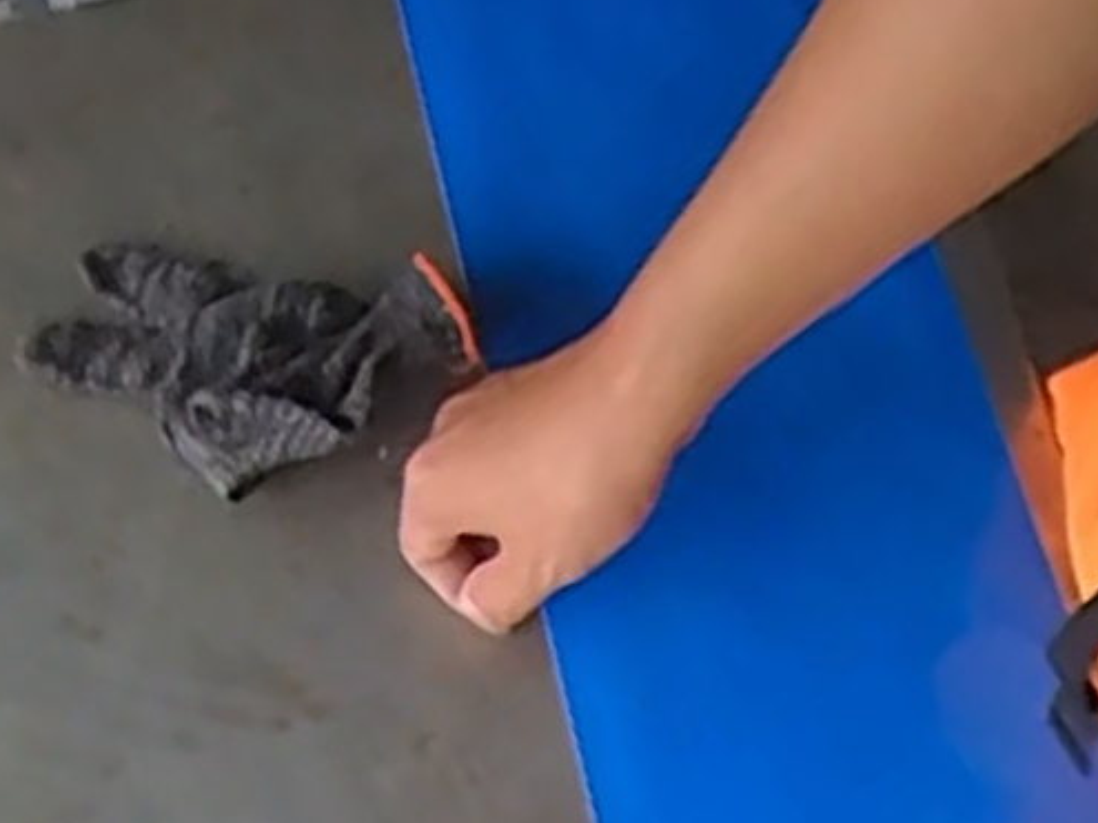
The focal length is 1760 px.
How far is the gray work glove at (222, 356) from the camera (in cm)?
69.5
